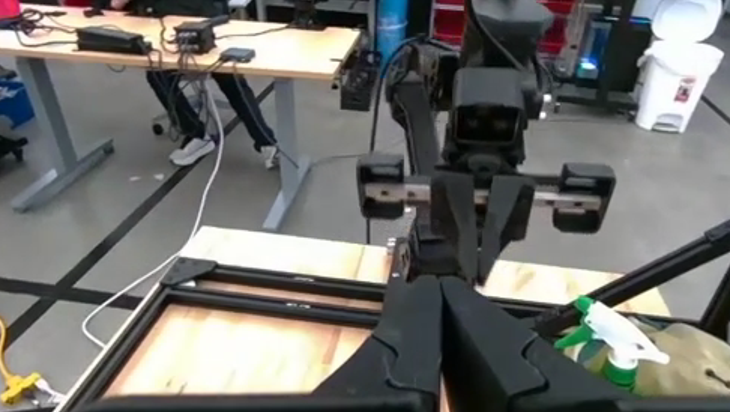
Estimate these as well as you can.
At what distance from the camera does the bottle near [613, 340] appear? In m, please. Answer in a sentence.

It's about 0.45 meters away.

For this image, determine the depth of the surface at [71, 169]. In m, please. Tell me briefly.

Depth: 2.64 meters.

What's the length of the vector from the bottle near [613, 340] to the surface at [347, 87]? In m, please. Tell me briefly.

About 1.72 meters apart.

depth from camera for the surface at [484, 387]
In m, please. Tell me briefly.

Estimated at 0.07 meters.

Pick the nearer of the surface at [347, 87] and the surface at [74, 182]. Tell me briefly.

Going with the surface at [347, 87].

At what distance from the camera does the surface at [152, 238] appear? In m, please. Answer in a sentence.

Its depth is about 2.24 meters.

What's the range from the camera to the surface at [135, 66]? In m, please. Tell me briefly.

Maybe 1.90 meters.

